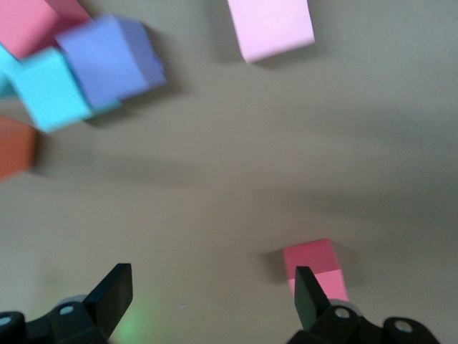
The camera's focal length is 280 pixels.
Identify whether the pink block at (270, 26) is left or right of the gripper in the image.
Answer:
right
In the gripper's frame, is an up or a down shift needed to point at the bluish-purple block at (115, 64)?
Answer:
up
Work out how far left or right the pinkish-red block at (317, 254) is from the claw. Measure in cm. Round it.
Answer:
right by 12 cm
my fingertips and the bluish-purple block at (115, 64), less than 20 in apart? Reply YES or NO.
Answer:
YES
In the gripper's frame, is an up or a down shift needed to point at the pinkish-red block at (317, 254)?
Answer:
down
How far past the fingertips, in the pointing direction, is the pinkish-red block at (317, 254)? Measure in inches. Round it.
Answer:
approx. 7 in
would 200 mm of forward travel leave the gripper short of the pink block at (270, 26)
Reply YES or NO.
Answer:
NO
